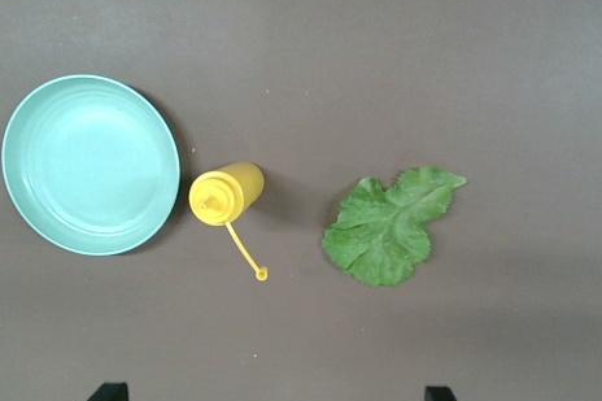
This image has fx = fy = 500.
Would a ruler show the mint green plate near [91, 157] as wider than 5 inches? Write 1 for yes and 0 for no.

1

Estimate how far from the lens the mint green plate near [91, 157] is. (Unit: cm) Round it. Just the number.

57

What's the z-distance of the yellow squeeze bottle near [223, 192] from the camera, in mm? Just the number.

418

